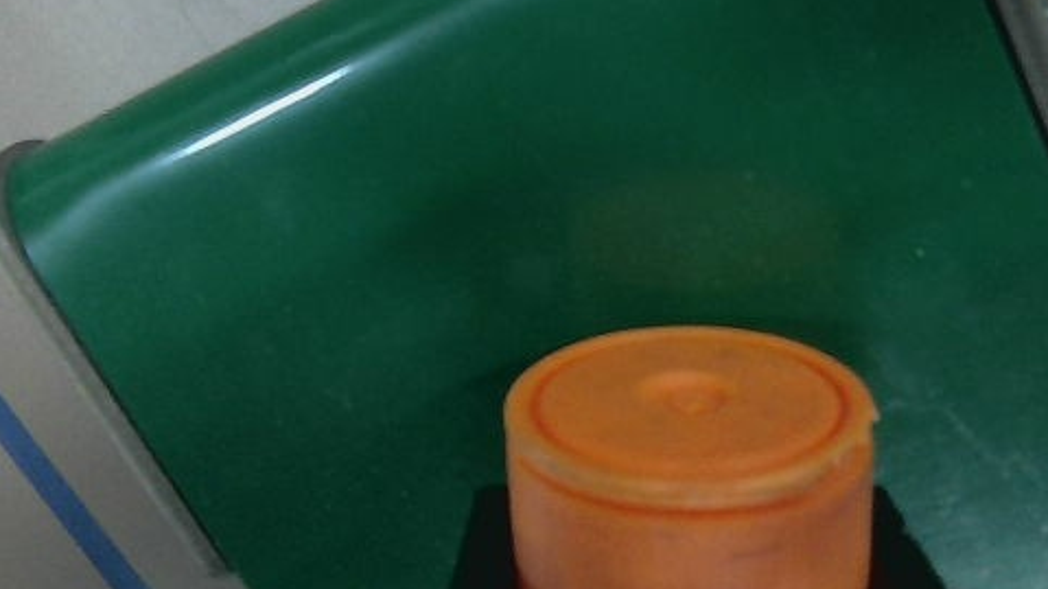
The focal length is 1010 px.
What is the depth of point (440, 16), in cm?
14.5
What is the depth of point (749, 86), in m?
0.143
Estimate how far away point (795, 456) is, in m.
0.118
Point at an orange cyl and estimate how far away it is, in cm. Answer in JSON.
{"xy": [688, 465], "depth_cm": 11.6}
